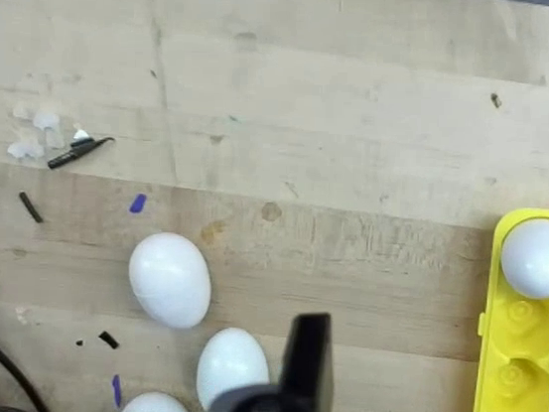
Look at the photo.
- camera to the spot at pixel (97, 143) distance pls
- 46.8 cm
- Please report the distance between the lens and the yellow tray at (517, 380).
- 44.7 cm
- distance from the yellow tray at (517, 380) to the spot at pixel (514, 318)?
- 4.6 cm
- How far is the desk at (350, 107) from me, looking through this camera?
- 44.1 cm
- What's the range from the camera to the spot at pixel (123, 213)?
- 48.0 cm
